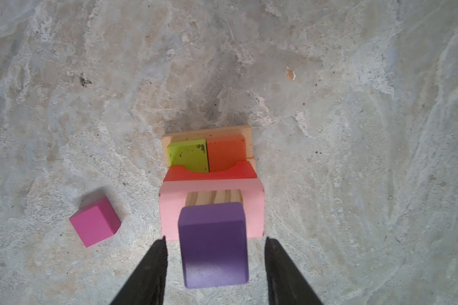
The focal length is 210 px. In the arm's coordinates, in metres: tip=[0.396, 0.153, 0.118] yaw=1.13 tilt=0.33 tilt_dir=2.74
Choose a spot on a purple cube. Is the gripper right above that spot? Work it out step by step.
Purple cube: at (214, 257)
Where the gripper would land: (213, 252)
Error right in the image: about 0.000 m
Error up in the image: about -0.001 m
Image right, in the arm's axes = (cos(yaw), sin(yaw)) = (cos(1.13), sin(1.13)) = (0.427, 0.904)
Image up, in the arm's axes = (-sin(yaw), cos(yaw)) = (-0.904, 0.427)
Move = error right * image right + error up * image up = 0.000 * (0.427, 0.904) + (-0.001) * (-0.904, 0.427) = (0.001, 0.000) m
Target = tip + move = (0.396, 0.153) + (0.001, 0.000) = (0.397, 0.153) m
Distance to move = sqrt(0.001^2 + 0.000^2) = 0.001 m
Lined up (within 0.02 m)? 0.001 < 0.02, so yes
